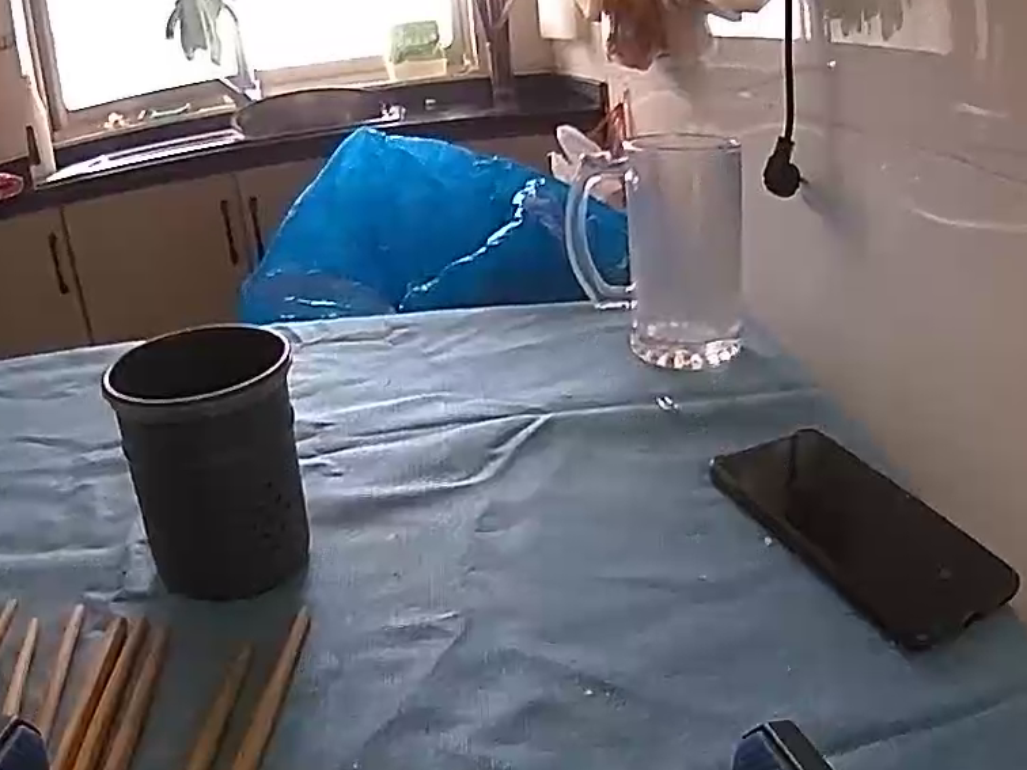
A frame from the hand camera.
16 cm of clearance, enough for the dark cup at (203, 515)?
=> Yep
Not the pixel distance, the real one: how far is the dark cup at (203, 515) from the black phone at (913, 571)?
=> 30.5 cm
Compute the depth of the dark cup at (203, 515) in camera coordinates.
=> 34.2 cm
